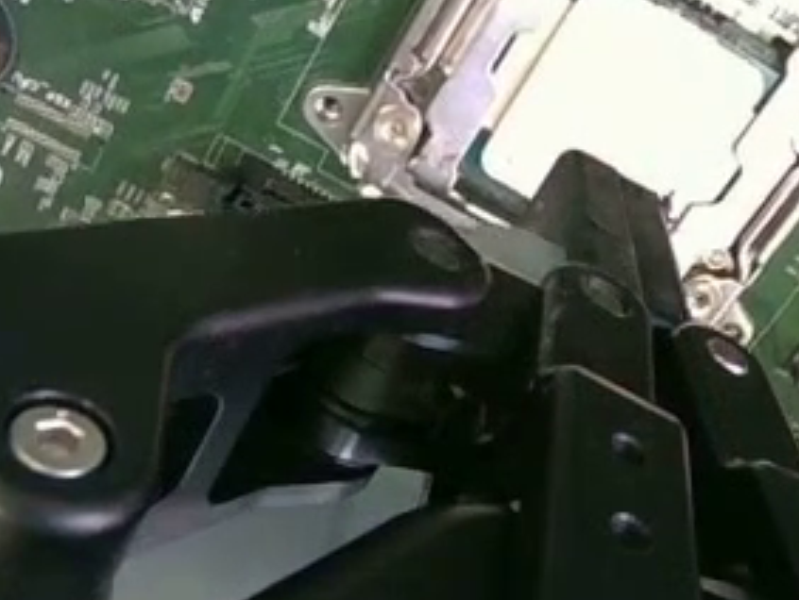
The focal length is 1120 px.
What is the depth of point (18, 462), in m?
0.067
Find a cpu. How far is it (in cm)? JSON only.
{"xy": [641, 80], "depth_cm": 20.6}
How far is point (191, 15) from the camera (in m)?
0.208
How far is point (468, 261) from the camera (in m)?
0.115
